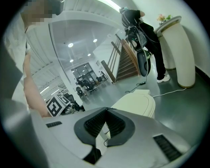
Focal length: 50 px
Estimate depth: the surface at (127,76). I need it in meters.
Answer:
approx. 2.086 meters
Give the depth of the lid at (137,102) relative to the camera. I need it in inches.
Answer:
approx. 8.6 inches
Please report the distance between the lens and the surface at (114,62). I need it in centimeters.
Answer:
approx. 293.5 centimeters
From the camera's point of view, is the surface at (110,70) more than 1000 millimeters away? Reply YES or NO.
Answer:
YES
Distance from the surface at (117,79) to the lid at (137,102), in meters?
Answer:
approx. 2.464 meters
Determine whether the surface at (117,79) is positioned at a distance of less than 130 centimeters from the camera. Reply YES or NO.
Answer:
NO
